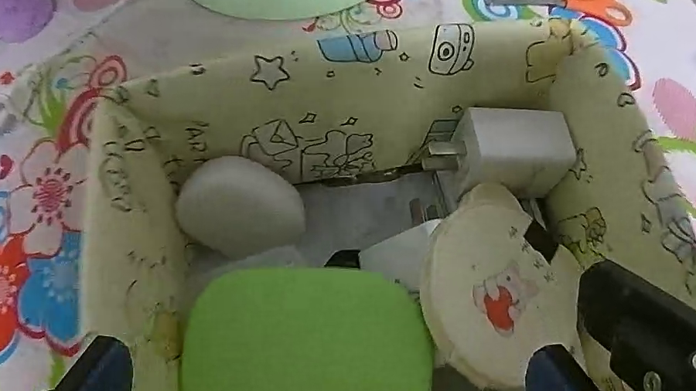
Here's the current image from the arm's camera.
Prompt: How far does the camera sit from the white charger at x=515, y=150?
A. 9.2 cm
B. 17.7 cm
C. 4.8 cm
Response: B

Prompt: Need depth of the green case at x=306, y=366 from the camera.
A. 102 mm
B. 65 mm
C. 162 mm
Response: C

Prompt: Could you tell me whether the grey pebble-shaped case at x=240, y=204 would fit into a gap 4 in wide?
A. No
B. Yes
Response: B

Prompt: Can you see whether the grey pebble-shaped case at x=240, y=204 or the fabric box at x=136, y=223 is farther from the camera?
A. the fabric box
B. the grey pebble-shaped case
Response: B

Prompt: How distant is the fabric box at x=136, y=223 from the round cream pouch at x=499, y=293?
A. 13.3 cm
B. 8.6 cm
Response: A

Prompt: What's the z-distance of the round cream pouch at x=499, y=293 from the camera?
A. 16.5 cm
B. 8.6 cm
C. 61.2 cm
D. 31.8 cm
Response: A

